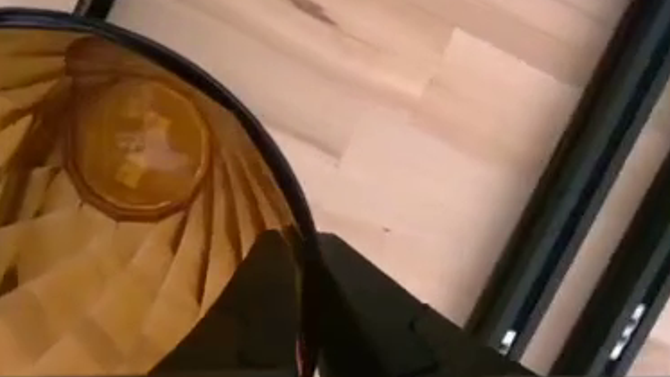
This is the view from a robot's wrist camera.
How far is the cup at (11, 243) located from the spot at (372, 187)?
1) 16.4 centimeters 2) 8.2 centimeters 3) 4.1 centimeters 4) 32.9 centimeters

1)

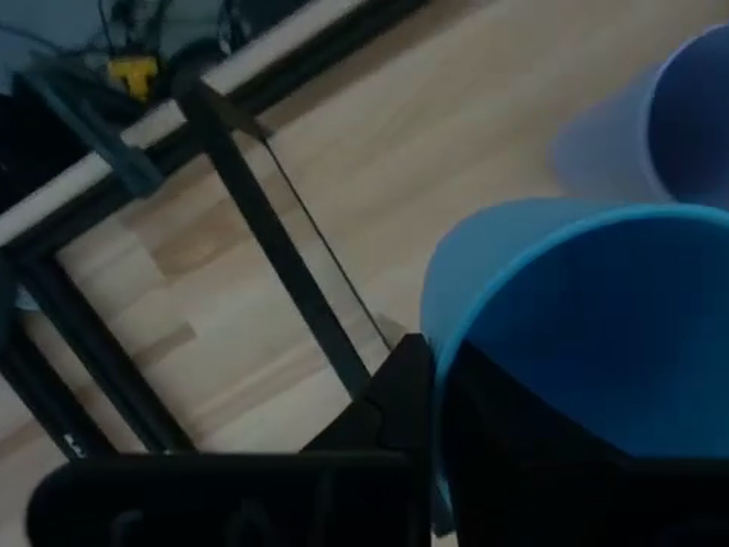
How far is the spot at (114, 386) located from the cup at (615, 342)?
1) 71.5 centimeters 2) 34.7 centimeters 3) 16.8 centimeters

2)

